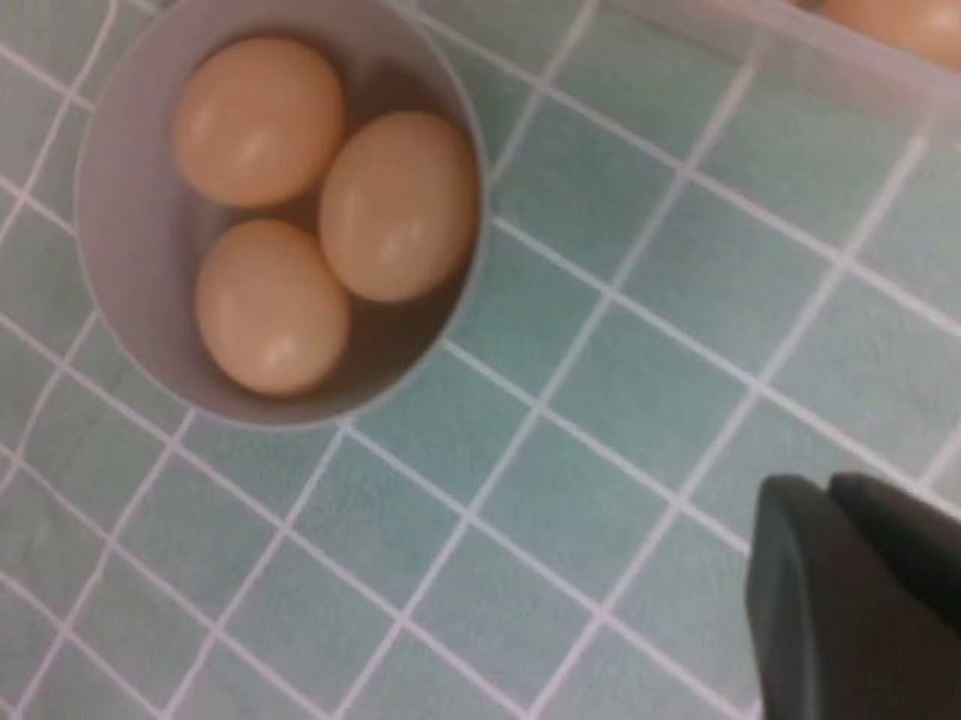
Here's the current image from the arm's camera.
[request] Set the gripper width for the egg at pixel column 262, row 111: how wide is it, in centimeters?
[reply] 4.8 centimeters
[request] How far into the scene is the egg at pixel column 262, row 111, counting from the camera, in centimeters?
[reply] 25.0 centimeters
